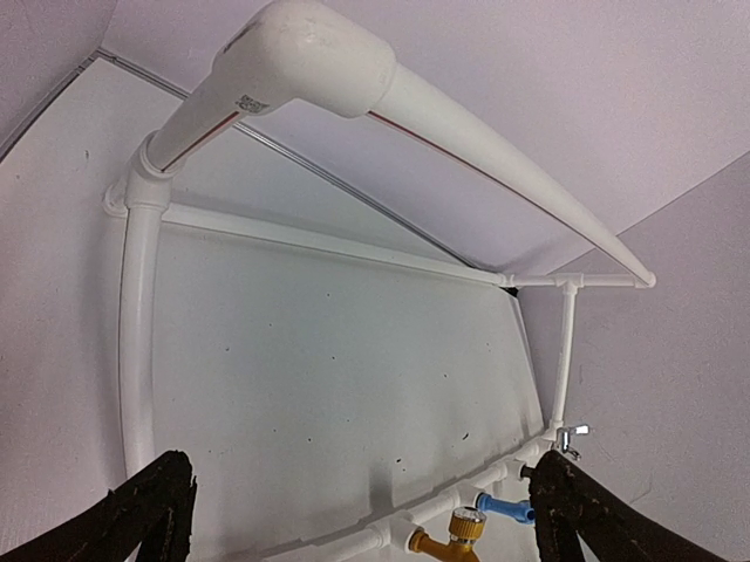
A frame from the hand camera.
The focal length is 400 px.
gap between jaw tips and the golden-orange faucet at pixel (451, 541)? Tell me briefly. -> About 14.7 inches straight-line.
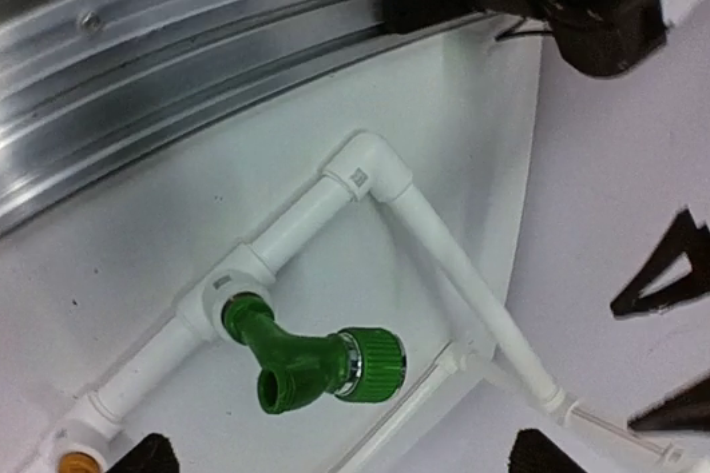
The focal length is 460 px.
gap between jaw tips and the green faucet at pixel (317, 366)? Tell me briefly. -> About 3.9 inches straight-line.
